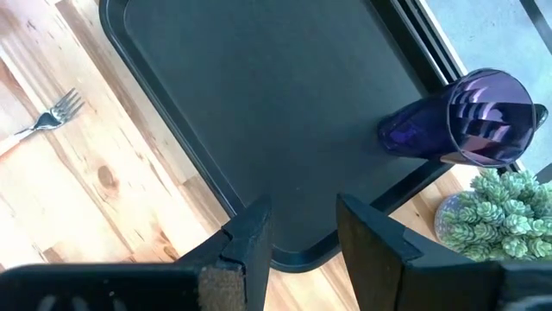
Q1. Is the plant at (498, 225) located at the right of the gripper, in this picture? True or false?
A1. True.

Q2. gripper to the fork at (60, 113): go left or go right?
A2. Left.

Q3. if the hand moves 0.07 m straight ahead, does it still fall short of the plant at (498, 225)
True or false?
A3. True.

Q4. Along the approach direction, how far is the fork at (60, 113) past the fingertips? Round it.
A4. 0.25 m.

